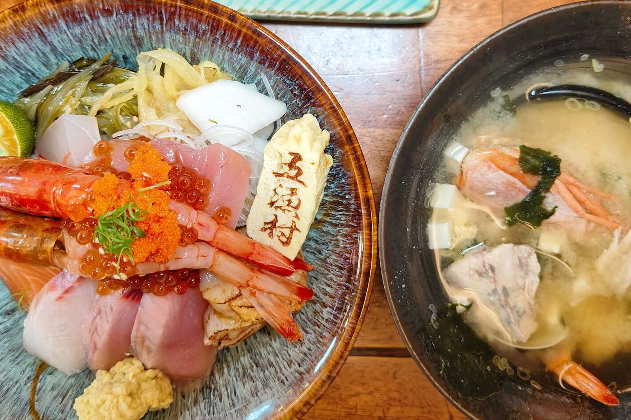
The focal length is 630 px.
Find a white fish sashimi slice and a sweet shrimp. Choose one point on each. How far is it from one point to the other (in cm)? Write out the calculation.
White fish sashimi slice: pixel (230, 106), depth: about 25.2 cm
Sweet shrimp: pixel (74, 195), depth: about 23.9 cm
Difference across the image: about 6.6 cm
Depth difference = 25.2 - 23.9 = 1.3 cm
Total distance = sqrt(difference across the image^2 + depth difference^2) = sqrt(6.6^2 + 1.3^2) = 6.7 cm
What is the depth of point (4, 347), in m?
0.255
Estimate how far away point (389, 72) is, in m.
0.300
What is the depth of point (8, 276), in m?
0.258
